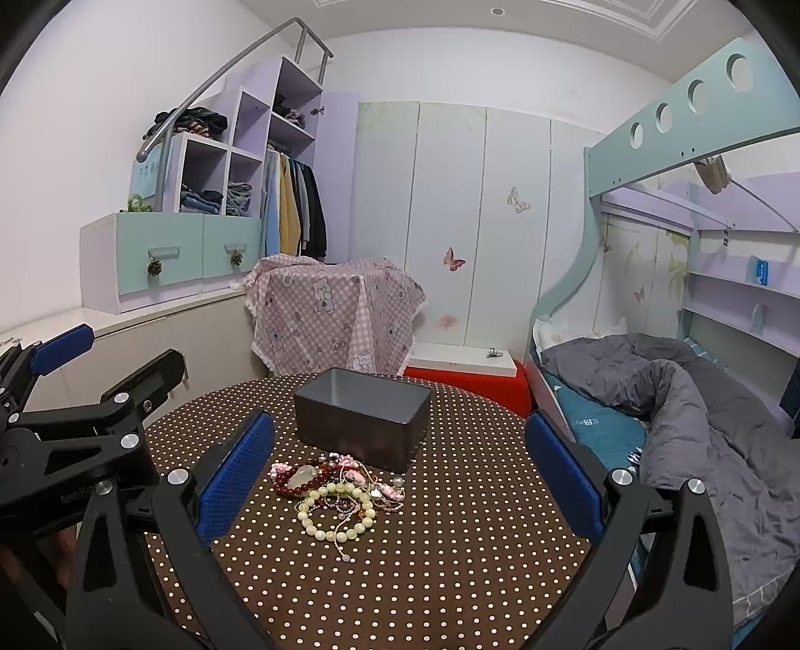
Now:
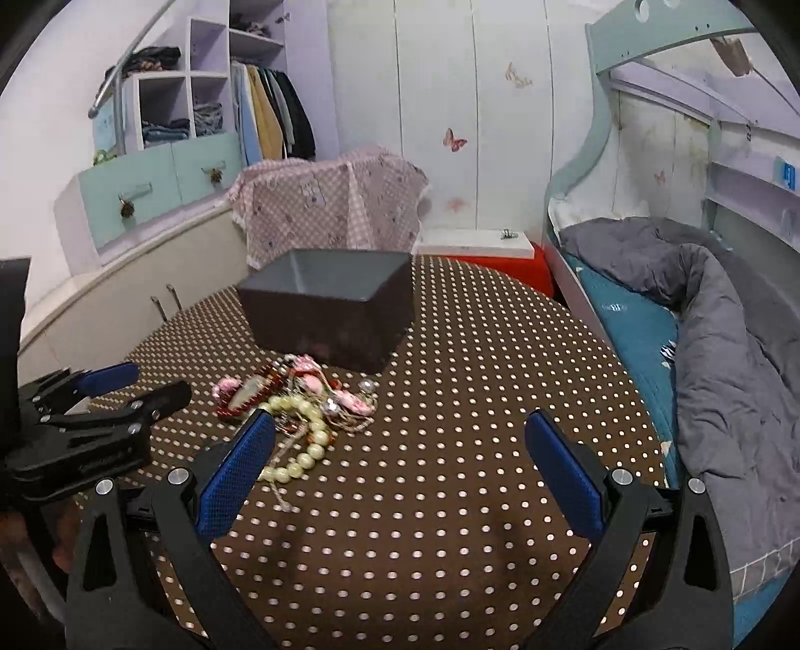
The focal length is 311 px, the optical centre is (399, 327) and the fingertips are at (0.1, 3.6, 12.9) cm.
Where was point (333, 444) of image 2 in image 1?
[376, 518]
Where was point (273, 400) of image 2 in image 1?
[329, 485]
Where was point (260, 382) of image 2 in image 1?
[313, 471]
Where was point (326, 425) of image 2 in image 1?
[372, 506]
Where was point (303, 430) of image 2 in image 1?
[357, 508]
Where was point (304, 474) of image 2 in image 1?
[357, 537]
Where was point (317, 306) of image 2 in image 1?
[361, 420]
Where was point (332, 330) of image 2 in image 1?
[369, 439]
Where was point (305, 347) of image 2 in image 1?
[345, 449]
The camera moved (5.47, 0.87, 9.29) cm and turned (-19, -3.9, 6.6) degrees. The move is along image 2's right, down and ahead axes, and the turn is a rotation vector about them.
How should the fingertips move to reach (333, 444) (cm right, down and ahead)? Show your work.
Same point in image 1: (376, 518)
Lens distortion: significant, but it mostly cancels in the depth
With the camera's turn undone = (376, 518) rotated by (19, 3.9, -6.6) degrees = (413, 396)
Shift in x = 413 - 333 = 80 px
Pixels from centre = 413 - 399 = 14 px
Depth = (focal length × move right - pixels from centre × move ahead) / shift = (311 × 5.47 - 14 × 9.29) / 80 = (1701.17 - 130.06) / 80 = 1571.11 / 80 = 19.6 cm
Right of the camera ≈ -4.4 cm
Down from the camera ≈ 7.9 cm
Offset = (right, down, depth) - fingertips = (-4.4, 7.9, 19.6) - (0.1, 3.6, 12.9) = (-4.5, 4.3, 6.7) cm
Between the fingers? no
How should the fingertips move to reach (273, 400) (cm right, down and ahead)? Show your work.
Same point in image 1: (329, 485)
Lens distortion: significant, but it mostly cancels in the depth
With the camera's turn undone = (329, 485) rotated by (19, 3.9, -6.6) degrees = (368, 374)
Shift in x = 368 - 273 = 95 px
Pixels from centre = 368 - 399 = -31 px
Depth = (focal length × move right - pixels from centre × move ahead) / shift = (311 × 5.47 - (-31) × 9.29) / 95 = (1701.17 - (-287.99)) / 95 = 1989.16 / 95 = 20.9 cm
Right of the camera ≈ -9.1 cm
Down from the camera ≈ 5.4 cm
Offset = (right, down, depth) - fingertips = (-9.1, 5.4, 20.9) - (0.1, 3.6, 12.9) = (-9.2, 1.8, 8.0) cm
Between the fingers? no
